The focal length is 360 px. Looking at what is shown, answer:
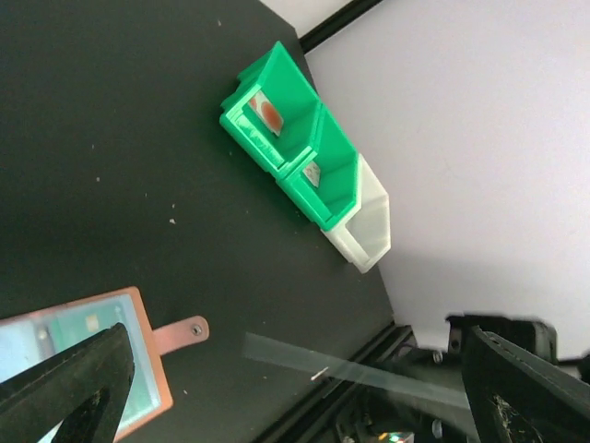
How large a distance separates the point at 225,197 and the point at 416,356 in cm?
30.4

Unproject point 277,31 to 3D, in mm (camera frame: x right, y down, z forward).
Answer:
(-40, -404, 756)

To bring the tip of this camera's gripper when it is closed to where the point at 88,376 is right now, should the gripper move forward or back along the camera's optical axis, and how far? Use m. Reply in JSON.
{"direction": "back", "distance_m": 0.020}

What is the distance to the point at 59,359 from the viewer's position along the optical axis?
0.072 m

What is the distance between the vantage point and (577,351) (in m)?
0.649

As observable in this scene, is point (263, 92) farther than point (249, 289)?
Yes

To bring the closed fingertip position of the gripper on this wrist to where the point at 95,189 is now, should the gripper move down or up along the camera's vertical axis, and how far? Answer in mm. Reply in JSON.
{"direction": "up", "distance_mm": 63}

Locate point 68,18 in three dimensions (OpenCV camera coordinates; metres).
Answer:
(-0.219, -0.197, 0.344)

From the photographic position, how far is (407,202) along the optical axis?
798mm

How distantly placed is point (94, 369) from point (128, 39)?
0.424 m

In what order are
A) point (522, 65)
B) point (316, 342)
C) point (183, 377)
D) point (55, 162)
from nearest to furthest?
1. point (55, 162)
2. point (183, 377)
3. point (316, 342)
4. point (522, 65)

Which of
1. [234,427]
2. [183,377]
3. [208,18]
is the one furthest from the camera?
[208,18]

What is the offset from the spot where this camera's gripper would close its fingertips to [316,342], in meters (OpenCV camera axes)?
(0.028, 0.130, 0.403)

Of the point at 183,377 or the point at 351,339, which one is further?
the point at 351,339

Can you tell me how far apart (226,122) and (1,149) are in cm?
24.7

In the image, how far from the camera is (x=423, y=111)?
30.43 inches

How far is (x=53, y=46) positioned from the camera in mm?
321

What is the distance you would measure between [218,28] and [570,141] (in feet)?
2.093

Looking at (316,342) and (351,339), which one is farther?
(351,339)

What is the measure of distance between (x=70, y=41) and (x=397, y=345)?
693 mm

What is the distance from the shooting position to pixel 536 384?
0.066m

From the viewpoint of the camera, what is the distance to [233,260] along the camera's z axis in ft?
1.376

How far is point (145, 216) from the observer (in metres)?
0.342

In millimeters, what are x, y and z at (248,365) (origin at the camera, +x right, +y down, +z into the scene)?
(-51, 151, 385)

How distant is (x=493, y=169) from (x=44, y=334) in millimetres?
749

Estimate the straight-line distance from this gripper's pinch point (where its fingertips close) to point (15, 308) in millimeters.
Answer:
234

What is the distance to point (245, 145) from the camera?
485 millimetres
